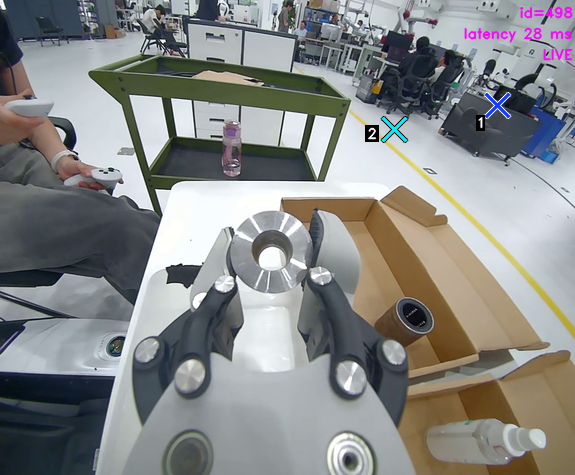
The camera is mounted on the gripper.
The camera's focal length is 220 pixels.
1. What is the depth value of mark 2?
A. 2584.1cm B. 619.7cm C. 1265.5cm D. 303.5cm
D. 303.5cm
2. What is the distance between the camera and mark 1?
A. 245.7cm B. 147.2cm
A. 245.7cm
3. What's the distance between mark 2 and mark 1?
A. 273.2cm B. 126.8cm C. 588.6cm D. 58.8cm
B. 126.8cm
